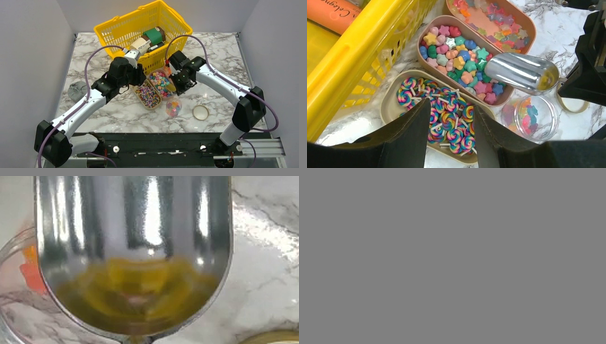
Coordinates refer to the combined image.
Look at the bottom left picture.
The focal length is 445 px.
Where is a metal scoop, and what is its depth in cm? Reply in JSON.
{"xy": [133, 176], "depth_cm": 12.2}
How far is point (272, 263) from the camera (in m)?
0.255
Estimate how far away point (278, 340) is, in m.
0.276
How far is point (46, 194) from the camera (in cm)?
12.9
